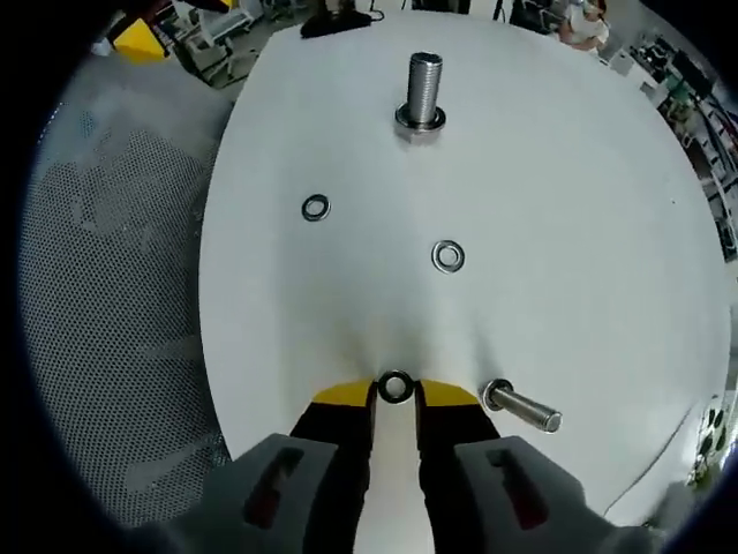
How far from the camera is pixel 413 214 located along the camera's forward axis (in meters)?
0.14

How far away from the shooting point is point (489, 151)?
157 millimetres

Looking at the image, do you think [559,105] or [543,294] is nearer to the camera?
[543,294]

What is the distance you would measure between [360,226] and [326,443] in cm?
11.7

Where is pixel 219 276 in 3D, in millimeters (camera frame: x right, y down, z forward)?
(-114, 0, 139)

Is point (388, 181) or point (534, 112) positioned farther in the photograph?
point (534, 112)

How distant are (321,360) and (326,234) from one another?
74 millimetres

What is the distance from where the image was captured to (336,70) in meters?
0.19

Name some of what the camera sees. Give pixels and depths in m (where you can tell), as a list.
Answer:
- white table (578,231): 0.142 m
- mesh chair (104,289)
- washer (394,387): 0.123 m
- threaded stud (422,90): 0.116 m
- smaller bolt (521,405): 0.083 m

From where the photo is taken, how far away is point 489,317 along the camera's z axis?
0.13 m

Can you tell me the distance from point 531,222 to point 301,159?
0.555 feet

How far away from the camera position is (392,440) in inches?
4.57

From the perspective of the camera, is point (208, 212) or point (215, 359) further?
point (208, 212)

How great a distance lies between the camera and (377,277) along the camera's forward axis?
13.7cm

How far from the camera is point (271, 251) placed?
142 mm

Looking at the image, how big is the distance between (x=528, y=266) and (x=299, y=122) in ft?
0.68

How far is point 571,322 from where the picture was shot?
0.418ft

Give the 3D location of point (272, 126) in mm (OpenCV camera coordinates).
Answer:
(-100, -133, 170)
